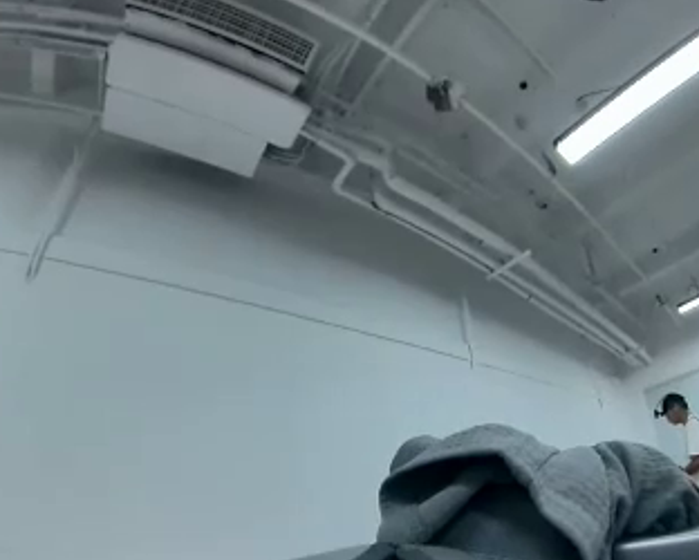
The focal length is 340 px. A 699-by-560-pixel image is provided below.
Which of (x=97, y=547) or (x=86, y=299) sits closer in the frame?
(x=97, y=547)

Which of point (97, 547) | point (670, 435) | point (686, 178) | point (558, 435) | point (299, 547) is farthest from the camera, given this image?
point (670, 435)

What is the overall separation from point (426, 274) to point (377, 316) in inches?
30.82

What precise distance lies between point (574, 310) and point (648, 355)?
96.47 inches

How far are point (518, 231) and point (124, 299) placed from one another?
10.700ft

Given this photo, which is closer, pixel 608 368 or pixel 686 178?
pixel 686 178

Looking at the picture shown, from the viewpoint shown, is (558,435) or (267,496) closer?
(267,496)

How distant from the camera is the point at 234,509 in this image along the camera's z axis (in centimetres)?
113.2

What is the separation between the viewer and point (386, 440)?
1.667 m

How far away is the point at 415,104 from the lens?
2.592m

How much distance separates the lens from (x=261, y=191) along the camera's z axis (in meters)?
2.318

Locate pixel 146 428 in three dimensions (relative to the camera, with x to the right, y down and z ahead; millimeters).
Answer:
(-829, 542, 1175)

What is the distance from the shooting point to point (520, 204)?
3.405 meters

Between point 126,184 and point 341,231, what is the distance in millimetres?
1381

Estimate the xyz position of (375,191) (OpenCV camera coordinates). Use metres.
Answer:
(0.148, -0.536, 2.093)

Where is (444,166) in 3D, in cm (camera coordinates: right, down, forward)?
(66.2, -83.8, 244.1)

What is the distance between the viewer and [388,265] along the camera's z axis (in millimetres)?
2556

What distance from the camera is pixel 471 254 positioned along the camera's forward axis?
2.412 metres

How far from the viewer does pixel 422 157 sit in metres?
2.404

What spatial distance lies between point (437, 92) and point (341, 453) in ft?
6.070

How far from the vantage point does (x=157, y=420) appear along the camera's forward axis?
3.997ft

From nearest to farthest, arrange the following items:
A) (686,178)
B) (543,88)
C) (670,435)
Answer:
(543,88)
(686,178)
(670,435)

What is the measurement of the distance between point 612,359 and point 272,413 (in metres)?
5.422
